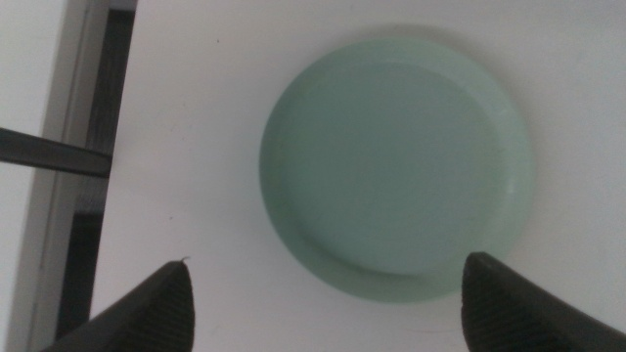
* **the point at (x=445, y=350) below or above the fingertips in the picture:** below
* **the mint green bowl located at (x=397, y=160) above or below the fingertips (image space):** above
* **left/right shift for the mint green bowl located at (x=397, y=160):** 5.6 cm right
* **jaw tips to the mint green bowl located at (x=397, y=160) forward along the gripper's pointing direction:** 19.7 cm
